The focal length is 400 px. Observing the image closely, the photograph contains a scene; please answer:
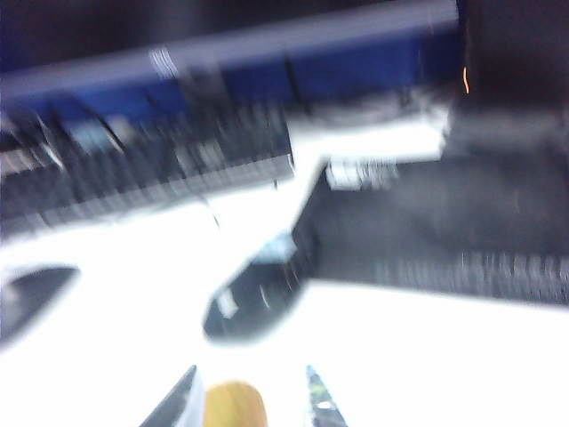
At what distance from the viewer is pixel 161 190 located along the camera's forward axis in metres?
0.449

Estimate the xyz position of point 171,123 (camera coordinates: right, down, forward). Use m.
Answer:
(-0.159, -0.119, 0.544)

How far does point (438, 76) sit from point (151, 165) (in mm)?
405

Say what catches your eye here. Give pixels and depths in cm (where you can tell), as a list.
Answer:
- upside-down mouse [253, 298]: 30.1 cm
- kiwi [236, 405]

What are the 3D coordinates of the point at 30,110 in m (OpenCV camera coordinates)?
(-0.360, -0.141, 0.565)

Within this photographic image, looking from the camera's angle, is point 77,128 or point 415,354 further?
point 77,128

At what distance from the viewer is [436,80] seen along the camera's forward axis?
1.879 ft

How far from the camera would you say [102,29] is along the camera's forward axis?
44.1cm

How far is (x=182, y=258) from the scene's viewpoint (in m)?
0.392

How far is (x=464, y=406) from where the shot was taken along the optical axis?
239 millimetres

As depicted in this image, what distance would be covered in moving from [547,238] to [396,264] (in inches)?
4.82

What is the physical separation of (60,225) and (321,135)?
1.106 feet

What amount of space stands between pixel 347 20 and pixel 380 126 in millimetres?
157

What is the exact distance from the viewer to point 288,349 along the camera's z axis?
29.1 cm

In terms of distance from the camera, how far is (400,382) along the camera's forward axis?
0.845 feet

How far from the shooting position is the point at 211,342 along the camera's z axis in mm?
307

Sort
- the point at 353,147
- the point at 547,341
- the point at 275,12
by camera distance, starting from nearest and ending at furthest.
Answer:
the point at 547,341 → the point at 275,12 → the point at 353,147

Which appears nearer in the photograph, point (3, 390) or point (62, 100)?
point (3, 390)
